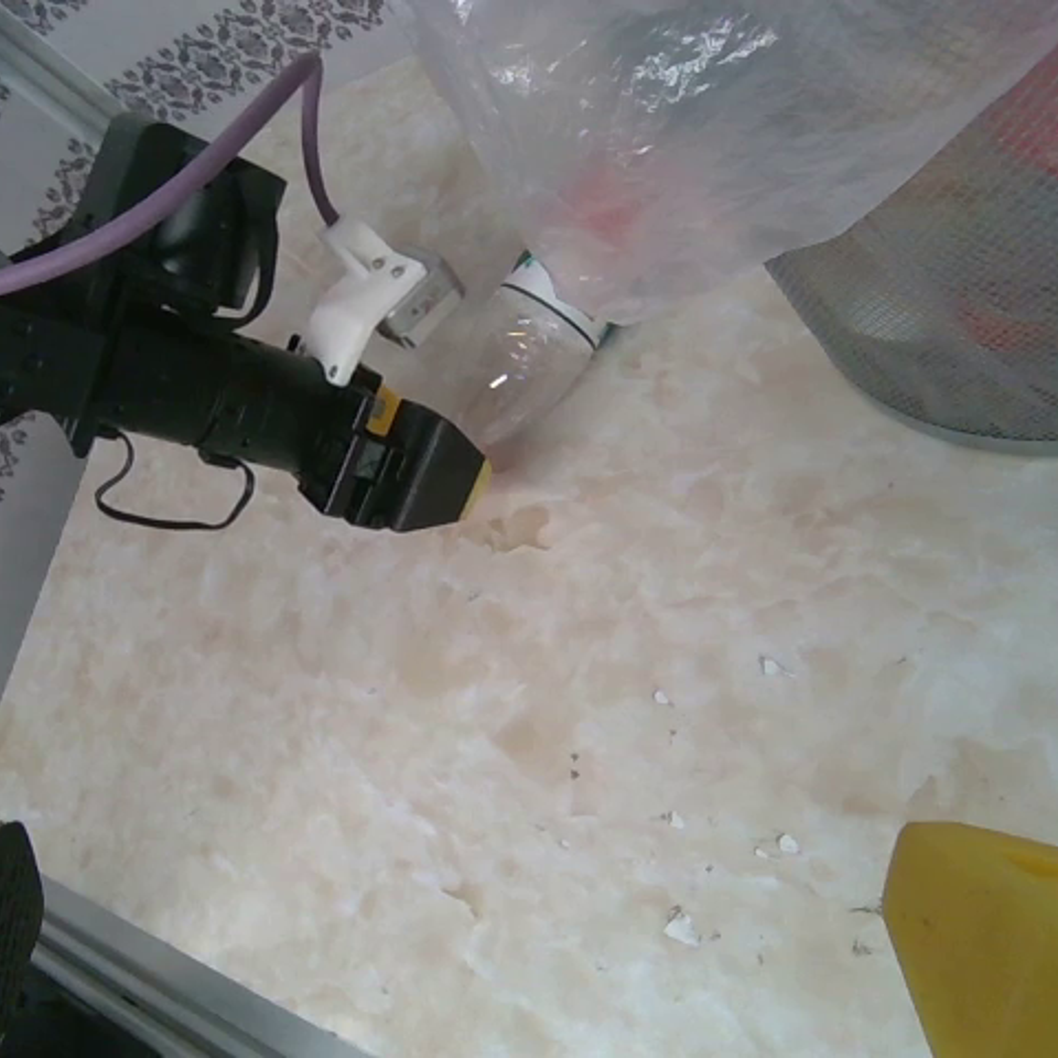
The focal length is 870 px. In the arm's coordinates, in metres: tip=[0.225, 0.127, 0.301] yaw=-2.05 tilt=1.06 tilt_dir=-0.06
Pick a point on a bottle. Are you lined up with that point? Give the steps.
Bottle: at (545, 351)
Spot straight below the gripper: (948, 939)
Gap right in the image ≈ -0.118 m
Gap up in the image ≈ 0.288 m
Image right, in the arm's axes = (cos(yaw), sin(yaw)) = (cos(-2.05), sin(-2.05)) = (-0.461, -0.887)
Image up, in the arm's axes = (-sin(yaw), cos(yaw)) = (0.887, -0.461)
Move = gap right * image right + gap up * image up = -0.118 * (-0.461, -0.887) + 0.288 * (0.887, -0.461) = (0.310, -0.028) m
Target = tip + move = (0.225, 0.127) + (0.310, -0.028) = (0.535, 0.099) m
Distance to move = sqrt(0.310^2 + (-0.028)^2) = 0.311 m
Lined up (within 0.02 m)? 0.311 >= 0.02, so no
